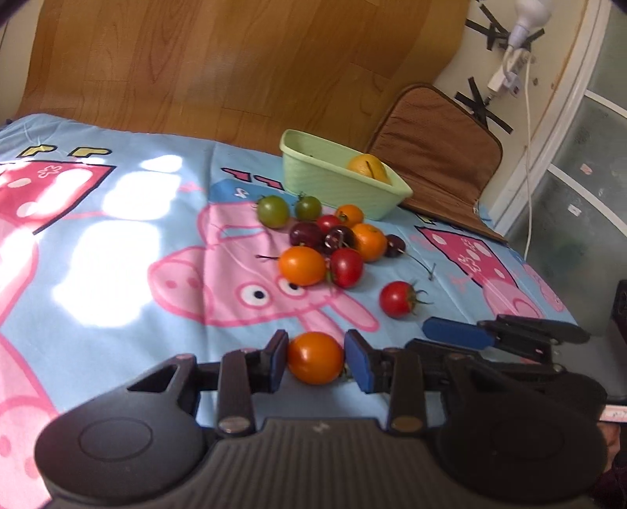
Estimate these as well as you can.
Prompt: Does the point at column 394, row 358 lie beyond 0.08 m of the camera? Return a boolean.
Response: true

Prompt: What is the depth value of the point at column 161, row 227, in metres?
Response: approx. 0.200 m

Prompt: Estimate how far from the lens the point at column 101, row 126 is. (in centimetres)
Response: approx. 31.6 cm

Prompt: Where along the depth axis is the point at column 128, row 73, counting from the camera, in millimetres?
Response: approx. 310 mm

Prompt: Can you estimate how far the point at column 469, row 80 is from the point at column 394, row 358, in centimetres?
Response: approx. 64.4 cm

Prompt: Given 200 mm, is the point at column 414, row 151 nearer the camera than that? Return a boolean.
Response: false

